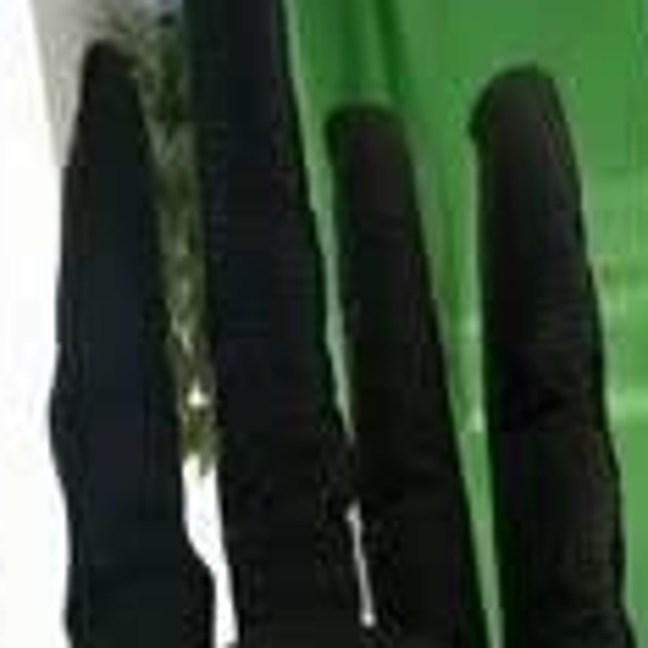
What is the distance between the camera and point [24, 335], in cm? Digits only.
265.5

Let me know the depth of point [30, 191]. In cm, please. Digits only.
257.9

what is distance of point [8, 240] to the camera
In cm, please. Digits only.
263.4

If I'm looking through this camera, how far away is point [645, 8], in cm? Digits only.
108.6

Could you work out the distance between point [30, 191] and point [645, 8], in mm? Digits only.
2296

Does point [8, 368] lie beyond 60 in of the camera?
Yep

